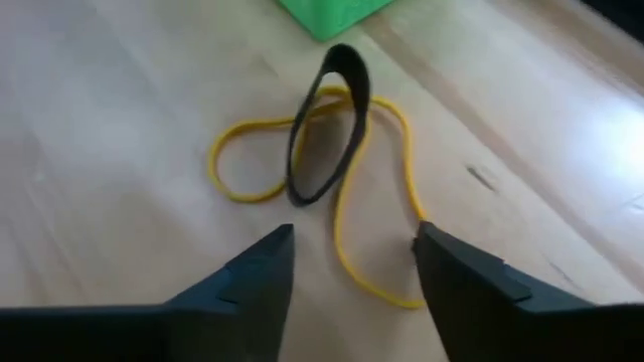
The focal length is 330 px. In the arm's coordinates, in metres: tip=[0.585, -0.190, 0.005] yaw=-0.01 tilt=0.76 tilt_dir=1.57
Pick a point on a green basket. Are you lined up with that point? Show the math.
Green basket: at (325, 18)
Going straight down, the gripper lands at: (358, 239)
Gap right in the picture ≈ -0.011 m
Gap up in the picture ≈ 0.084 m
Picture right, in the arm's axes = (cos(yaw), sin(yaw)) = (cos(-0.01), sin(-0.01)) = (1.000, -0.010)
Picture up, in the arm's axes = (-sin(yaw), cos(yaw)) = (0.010, 1.000)
Move = gap right * picture right + gap up * picture up = -0.011 * (1.000, -0.010) + 0.084 * (0.010, 1.000) = (-0.010, 0.084) m
New position = tip + move = (0.585, -0.190) + (-0.010, 0.084) = (0.575, -0.106) m
Distance to move = sqrt((-0.010)^2 + 0.084^2) = 0.085 m
Lined up (within 0.02 m)? 0.085 >= 0.02, so no
